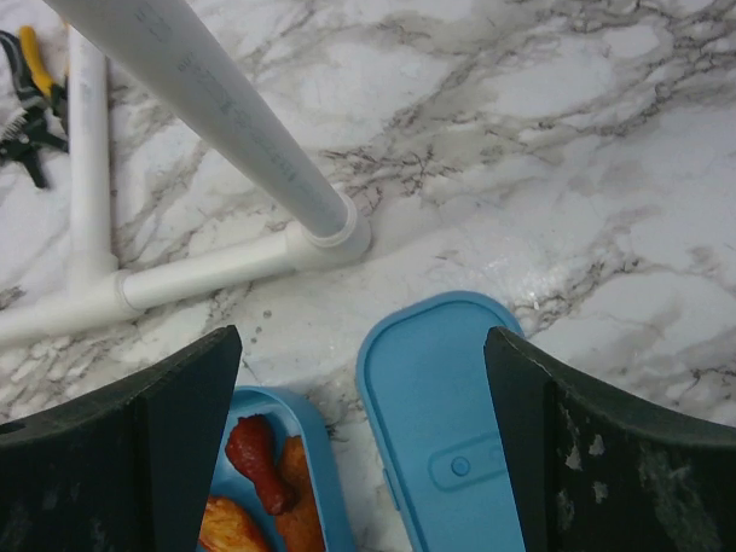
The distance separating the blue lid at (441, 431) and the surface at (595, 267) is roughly 129 mm.
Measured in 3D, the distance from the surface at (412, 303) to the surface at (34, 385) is 288 mm.
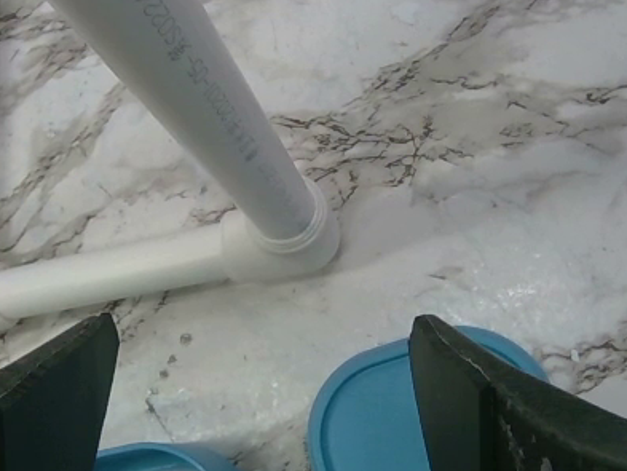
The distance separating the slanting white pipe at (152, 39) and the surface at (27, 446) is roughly 79 mm.
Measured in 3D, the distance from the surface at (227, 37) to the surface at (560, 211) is 191 mm.
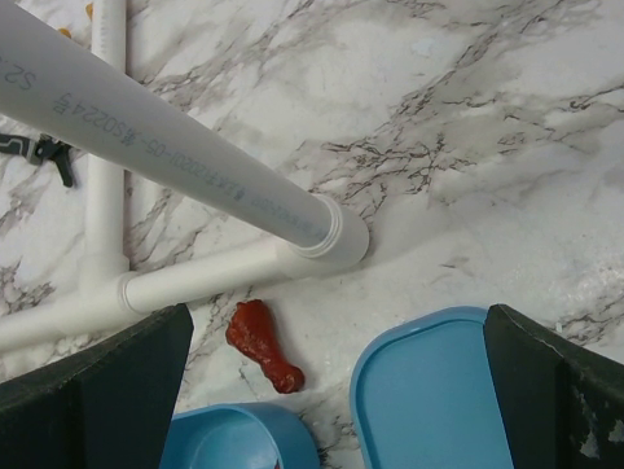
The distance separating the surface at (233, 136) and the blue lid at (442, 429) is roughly 237 mm.
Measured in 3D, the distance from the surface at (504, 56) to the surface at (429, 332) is 159 mm.
